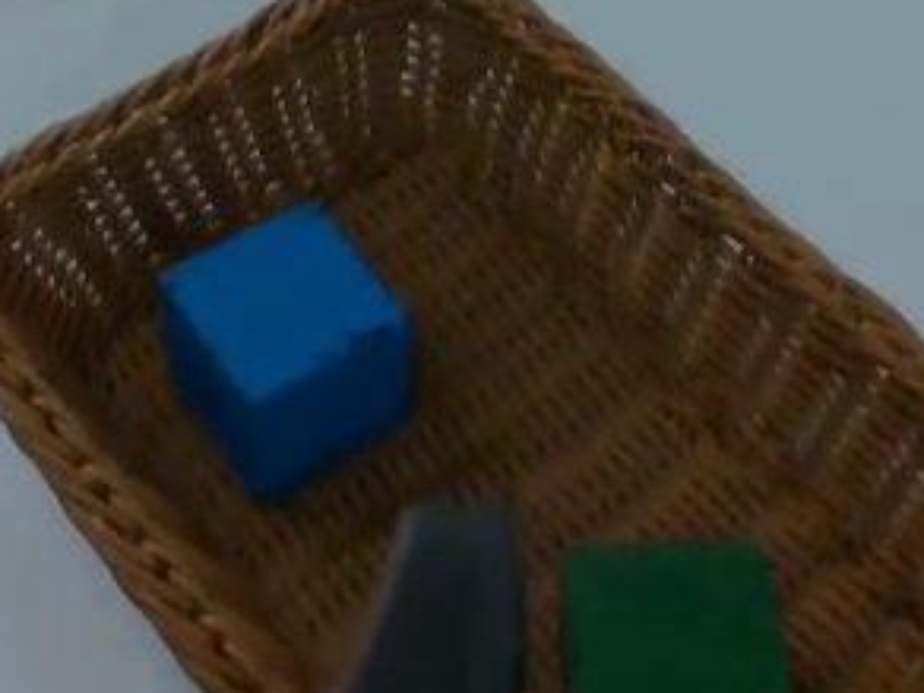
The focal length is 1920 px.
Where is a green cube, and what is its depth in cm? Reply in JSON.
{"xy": [672, 624], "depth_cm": 44.9}
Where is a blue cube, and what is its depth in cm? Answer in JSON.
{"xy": [286, 340], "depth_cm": 50.2}
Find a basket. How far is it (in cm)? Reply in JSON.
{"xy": [643, 362], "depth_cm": 55.6}
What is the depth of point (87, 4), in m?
0.663
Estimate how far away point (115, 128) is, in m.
0.547
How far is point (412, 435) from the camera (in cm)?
54.2
